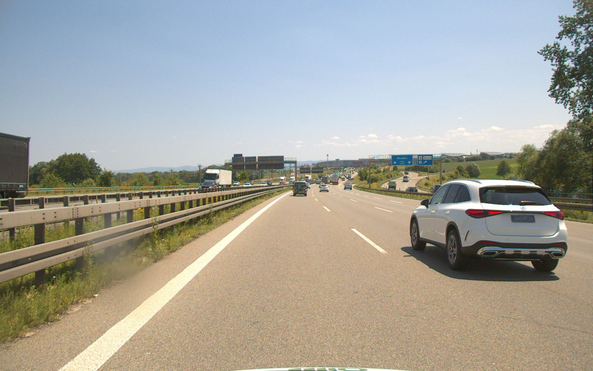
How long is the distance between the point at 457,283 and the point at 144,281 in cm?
493

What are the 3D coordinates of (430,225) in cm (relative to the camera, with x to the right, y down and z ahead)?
(280, 88, 1083)

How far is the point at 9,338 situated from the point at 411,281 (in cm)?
574

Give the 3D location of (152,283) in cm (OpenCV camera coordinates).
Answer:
(-230, 149, 772)

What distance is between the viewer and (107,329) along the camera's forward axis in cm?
526

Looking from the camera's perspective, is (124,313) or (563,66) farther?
(563,66)

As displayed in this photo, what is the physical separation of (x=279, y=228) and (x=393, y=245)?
227 inches

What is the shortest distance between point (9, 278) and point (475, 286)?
6369 mm

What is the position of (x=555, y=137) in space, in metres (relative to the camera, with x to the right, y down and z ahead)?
(36.90, -6.23, 72.52)

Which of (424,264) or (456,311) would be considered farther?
(424,264)

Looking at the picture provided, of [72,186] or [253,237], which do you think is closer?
[253,237]

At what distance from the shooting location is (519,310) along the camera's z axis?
631 centimetres

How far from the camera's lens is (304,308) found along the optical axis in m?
6.27

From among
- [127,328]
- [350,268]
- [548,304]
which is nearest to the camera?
[127,328]

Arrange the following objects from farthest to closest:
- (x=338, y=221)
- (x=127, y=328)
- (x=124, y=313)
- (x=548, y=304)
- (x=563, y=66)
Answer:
(x=563, y=66) → (x=338, y=221) → (x=548, y=304) → (x=124, y=313) → (x=127, y=328)

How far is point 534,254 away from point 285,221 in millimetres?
14454

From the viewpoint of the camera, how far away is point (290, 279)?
8.14 metres

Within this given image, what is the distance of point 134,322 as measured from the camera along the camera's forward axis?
18.0ft

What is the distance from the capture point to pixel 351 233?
16035 millimetres

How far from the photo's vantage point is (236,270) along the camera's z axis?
29.3 ft

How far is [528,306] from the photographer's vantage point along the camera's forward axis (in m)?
6.53

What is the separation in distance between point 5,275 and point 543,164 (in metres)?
76.9

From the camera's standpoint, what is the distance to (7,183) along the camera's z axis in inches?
1076
